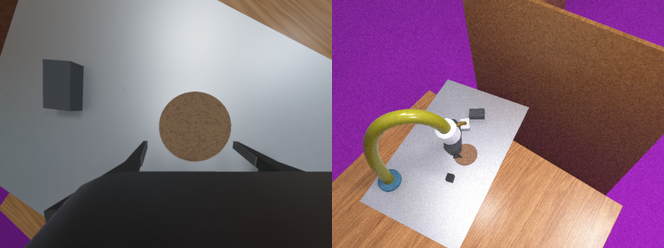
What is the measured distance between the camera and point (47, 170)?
252mm

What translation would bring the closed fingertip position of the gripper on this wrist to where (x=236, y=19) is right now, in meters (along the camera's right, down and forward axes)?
(0.064, -0.154, 0.035)

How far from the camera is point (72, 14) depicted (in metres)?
0.213

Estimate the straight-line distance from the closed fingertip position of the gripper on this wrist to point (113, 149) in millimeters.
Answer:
136

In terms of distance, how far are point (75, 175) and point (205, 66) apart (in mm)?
270

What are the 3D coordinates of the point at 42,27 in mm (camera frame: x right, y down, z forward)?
(-190, -148, 222)

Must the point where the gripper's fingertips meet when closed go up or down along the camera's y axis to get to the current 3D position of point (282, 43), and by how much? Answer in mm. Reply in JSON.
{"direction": "up", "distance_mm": 121}

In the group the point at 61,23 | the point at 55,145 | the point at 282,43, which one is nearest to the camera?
the point at 282,43

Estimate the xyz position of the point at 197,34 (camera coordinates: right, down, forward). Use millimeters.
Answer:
(42, -118, 191)

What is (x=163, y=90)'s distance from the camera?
206 millimetres

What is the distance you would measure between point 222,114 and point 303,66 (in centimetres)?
11.1

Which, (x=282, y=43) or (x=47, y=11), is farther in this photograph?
(x=47, y=11)

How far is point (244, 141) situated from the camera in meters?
0.198

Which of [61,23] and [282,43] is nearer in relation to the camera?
[282,43]

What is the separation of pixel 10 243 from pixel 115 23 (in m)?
2.247

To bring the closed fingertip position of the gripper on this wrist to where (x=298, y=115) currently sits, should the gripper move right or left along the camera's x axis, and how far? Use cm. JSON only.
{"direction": "right", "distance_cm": 14.4}

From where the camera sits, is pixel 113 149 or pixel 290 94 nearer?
pixel 290 94

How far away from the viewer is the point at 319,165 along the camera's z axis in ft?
0.617

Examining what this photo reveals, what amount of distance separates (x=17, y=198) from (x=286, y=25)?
51.2 cm

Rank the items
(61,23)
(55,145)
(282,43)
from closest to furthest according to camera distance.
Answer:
(282,43)
(61,23)
(55,145)

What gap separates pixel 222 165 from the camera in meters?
0.206

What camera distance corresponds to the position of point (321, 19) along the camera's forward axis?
0.171 metres

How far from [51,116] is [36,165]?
0.096m

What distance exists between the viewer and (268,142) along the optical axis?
0.194m

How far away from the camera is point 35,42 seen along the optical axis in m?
0.226

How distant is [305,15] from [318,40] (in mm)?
34

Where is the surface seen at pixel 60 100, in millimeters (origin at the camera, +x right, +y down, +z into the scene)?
(-149, -33, 204)
